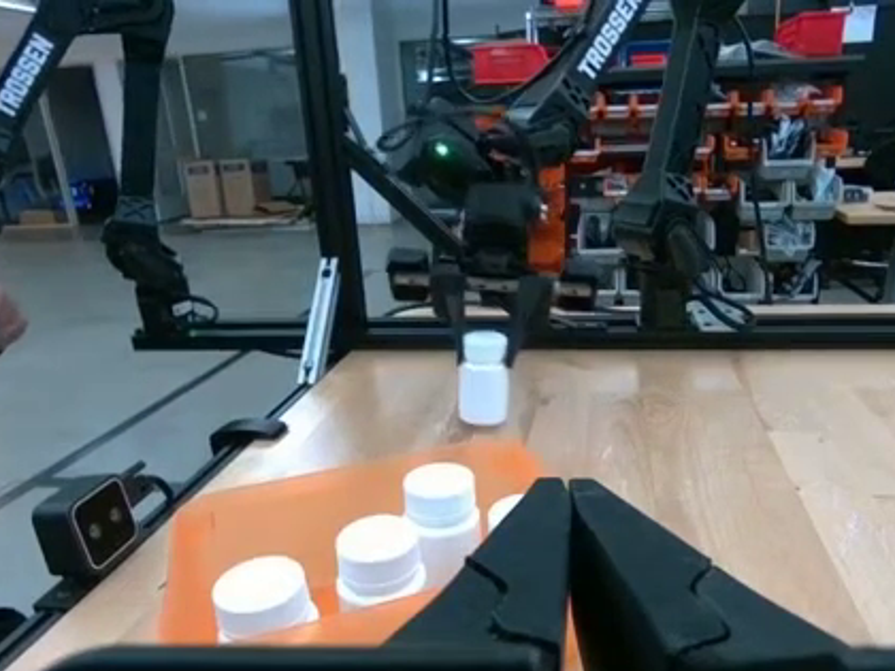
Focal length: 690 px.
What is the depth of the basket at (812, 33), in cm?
186.1
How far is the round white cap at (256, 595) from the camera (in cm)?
26.4
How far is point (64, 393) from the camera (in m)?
3.09
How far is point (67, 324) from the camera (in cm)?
412.6
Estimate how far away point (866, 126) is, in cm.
339.1
